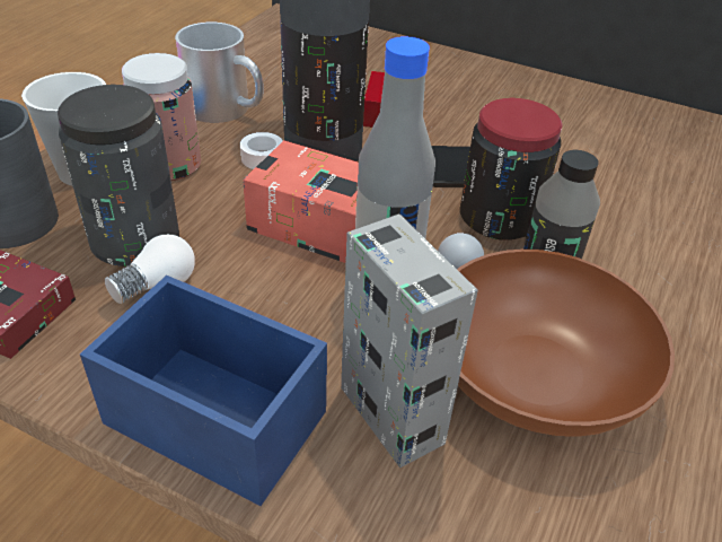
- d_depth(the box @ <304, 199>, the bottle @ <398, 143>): 12 cm.
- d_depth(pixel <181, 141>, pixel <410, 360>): 29 cm.
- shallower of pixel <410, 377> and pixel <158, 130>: Pixel <410, 377>.
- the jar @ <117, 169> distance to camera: 58 cm.
